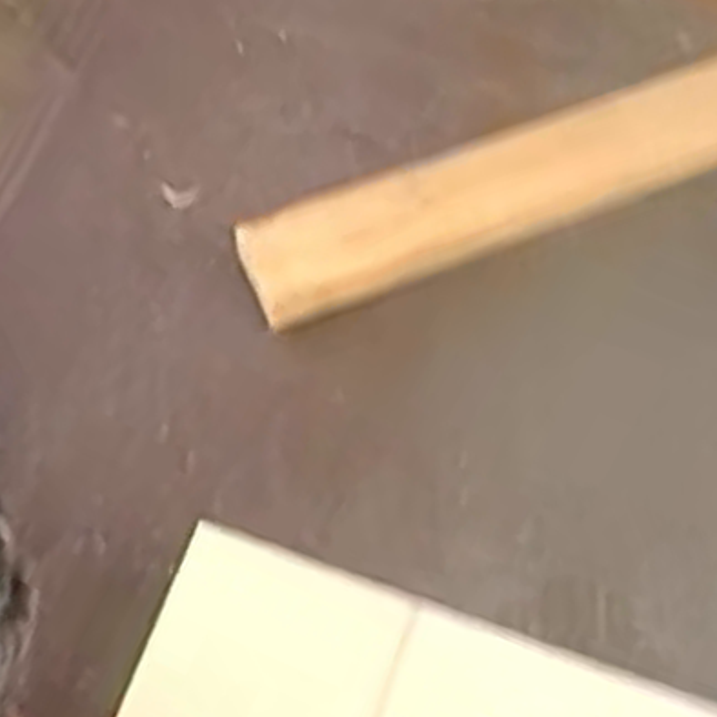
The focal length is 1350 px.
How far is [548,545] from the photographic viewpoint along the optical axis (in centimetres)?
50.5

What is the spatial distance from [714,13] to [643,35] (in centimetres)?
3.6

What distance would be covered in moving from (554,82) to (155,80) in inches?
7.20

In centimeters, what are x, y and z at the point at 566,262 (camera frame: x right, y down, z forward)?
(8.8, -4.1, 56.7)

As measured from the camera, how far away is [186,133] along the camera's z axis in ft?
1.92

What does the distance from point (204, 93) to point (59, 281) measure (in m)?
0.10

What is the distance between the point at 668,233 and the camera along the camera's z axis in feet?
1.87

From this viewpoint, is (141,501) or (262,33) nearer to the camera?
(141,501)

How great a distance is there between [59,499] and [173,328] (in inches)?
3.28

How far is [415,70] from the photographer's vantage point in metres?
0.62

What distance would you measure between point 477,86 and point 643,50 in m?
0.08

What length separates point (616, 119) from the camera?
57.0 cm

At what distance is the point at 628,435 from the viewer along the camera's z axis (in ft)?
1.73

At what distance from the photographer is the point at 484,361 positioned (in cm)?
54.6

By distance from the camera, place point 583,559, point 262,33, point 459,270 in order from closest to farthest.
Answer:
point 583,559 → point 459,270 → point 262,33

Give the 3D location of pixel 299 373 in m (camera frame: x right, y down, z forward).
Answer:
(-0.024, 0.006, 0.541)

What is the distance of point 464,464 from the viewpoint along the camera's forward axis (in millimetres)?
520

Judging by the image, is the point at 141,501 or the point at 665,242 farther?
the point at 665,242

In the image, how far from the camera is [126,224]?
0.58 metres

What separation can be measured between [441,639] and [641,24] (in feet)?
1.02

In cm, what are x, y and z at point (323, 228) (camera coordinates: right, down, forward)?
(-1.4, -5.2, 53.6)

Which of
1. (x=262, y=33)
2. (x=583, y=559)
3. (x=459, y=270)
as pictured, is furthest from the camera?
(x=262, y=33)
